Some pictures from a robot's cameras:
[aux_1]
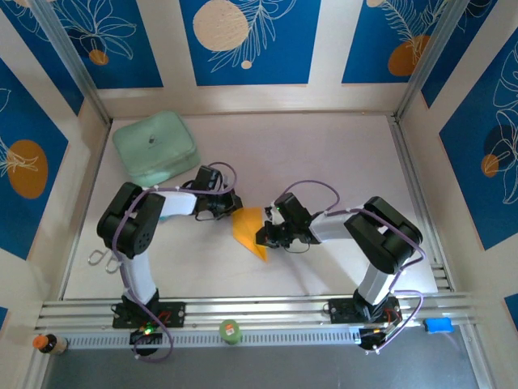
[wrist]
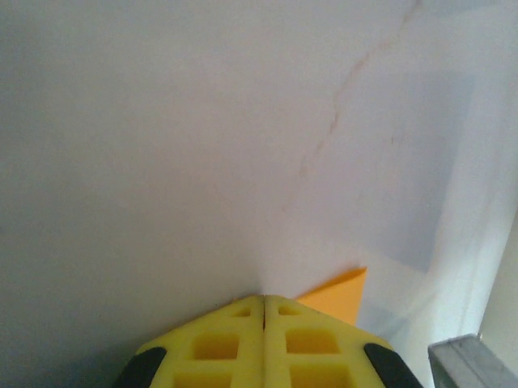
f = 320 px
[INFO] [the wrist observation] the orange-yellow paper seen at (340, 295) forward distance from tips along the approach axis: 26 millimeters
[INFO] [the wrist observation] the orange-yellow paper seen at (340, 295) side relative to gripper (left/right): Right
